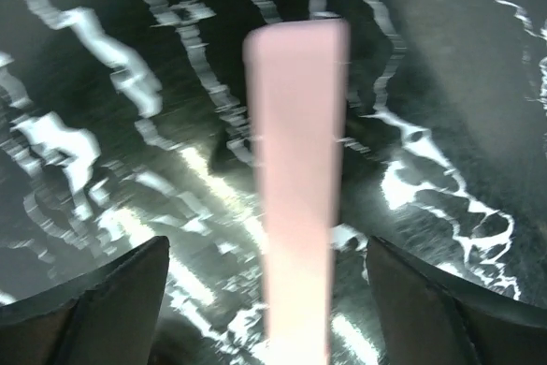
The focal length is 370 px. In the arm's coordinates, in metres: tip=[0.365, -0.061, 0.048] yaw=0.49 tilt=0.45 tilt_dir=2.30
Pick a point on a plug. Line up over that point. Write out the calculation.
Plug: pixel (297, 203)
Going straight down, the gripper lands at: (265, 246)
Gap right in the picture ~ 0.012 m
Gap up in the picture ~ 0.022 m
Picture right, in the arm's axes = (cos(yaw), sin(yaw)) = (cos(0.49), sin(0.49)) = (0.882, 0.471)
Picture up, in the arm's axes = (-sin(yaw), cos(yaw)) = (-0.471, 0.882)
Move = gap right * picture right + gap up * picture up = 0.012 * (0.882, 0.471) + 0.022 * (-0.471, 0.882) = (0.000, 0.025) m
Goal = tip + move = (0.365, -0.061) + (0.000, 0.025) = (0.365, -0.036) m
Length of the move = sqrt(0.000**2 + 0.025**2) = 0.025 m
Lined up before moving (within 0.02 m)? 0.025 >= 0.02, so no
